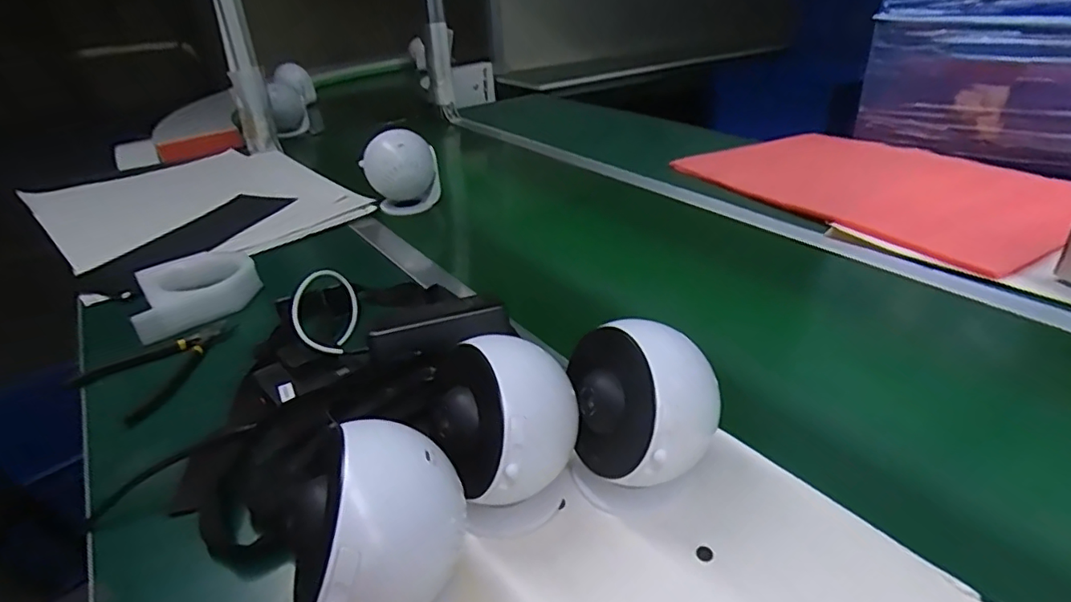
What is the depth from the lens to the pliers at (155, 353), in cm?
57.2
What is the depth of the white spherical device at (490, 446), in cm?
37.4
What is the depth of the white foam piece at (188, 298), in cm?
66.6
